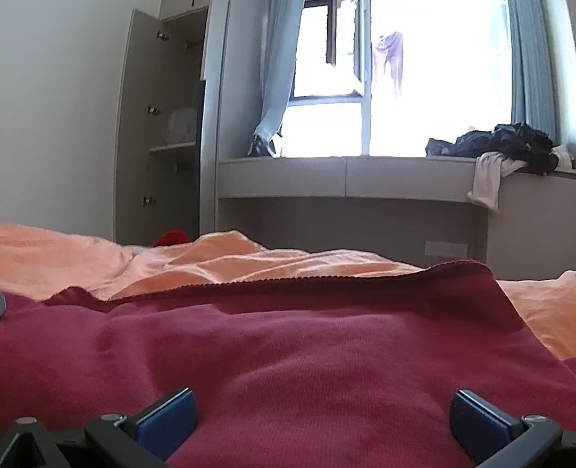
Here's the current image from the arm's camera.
I'd like the distance from the camera to pixel x=435, y=443. Answer in m.
=> roughly 0.12m
Distance of pixel x=443, y=76 from the lens (m)?
=> roughly 2.41m
please estimate depth for pixel x=16, y=251
Answer in m.
=> roughly 0.70m
Which sits closer to the camera, pixel x=436, y=10 or pixel x=386, y=189, in this frame?
=> pixel x=386, y=189
For this image, determine the depth of pixel x=540, y=249. Answer in m.
=> roughly 1.50m
Where along the depth axis is pixel x=35, y=218, counting from the camera (m)?
=> roughly 1.62m
